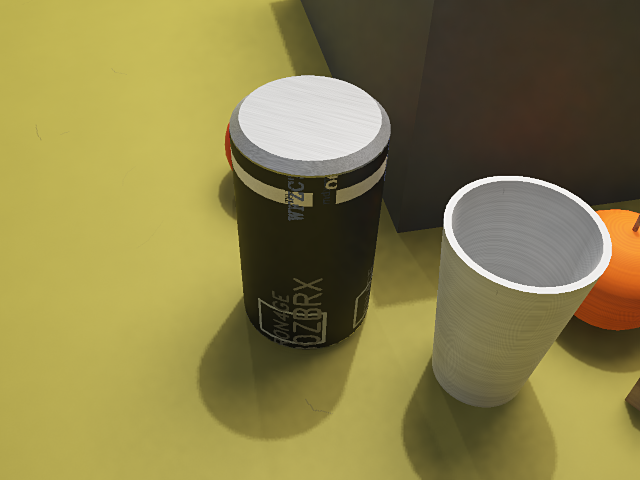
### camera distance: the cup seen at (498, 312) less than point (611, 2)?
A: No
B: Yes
B

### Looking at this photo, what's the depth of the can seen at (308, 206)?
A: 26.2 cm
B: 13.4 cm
A

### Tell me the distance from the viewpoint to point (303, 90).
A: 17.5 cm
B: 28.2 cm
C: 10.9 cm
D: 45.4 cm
B

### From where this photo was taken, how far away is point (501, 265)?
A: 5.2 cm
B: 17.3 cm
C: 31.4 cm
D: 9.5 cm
C

